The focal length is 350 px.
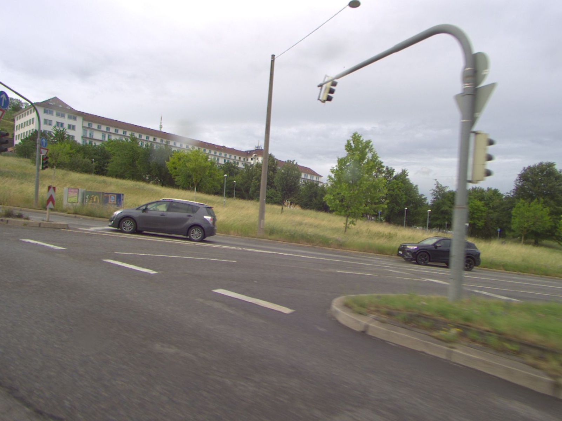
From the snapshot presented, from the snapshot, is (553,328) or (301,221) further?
(301,221)

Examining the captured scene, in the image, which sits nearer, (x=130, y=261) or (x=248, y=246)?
(x=130, y=261)

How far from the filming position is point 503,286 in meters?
12.3

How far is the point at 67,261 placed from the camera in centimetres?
695

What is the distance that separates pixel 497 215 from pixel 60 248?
234 ft

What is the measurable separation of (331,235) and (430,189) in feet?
183

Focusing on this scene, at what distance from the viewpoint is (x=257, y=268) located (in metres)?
8.99

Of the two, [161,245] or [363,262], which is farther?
[363,262]

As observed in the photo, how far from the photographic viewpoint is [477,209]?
67.1 meters

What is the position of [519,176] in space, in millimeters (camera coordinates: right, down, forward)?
(42961, -5876, 61782)

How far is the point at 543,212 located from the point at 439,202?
22049 millimetres

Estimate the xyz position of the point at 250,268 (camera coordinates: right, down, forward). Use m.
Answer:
(-0.78, 1.43, 8.83)

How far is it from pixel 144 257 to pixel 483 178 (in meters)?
7.54

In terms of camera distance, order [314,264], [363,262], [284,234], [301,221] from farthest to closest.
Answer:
1. [301,221]
2. [284,234]
3. [363,262]
4. [314,264]

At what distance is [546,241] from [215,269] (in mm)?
80798

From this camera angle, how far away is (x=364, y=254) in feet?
68.2

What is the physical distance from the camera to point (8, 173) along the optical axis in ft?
124

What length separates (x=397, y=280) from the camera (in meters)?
9.97

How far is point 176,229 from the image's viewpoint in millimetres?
14530

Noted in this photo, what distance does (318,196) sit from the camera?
73.6 meters

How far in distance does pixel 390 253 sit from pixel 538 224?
40.6 meters

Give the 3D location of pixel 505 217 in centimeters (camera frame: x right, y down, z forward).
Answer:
(4126, 123, 6293)

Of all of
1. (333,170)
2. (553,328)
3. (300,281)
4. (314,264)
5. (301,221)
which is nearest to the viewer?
(553,328)
